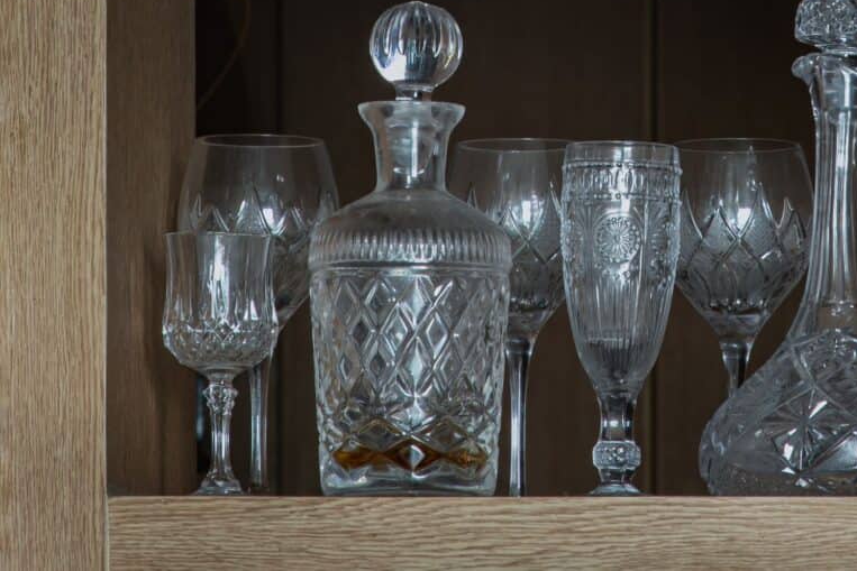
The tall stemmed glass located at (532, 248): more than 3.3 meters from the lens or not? no
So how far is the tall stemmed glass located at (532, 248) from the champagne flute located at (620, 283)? about 0.11 meters
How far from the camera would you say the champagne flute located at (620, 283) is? about 1.40 meters
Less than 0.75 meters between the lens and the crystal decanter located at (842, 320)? no
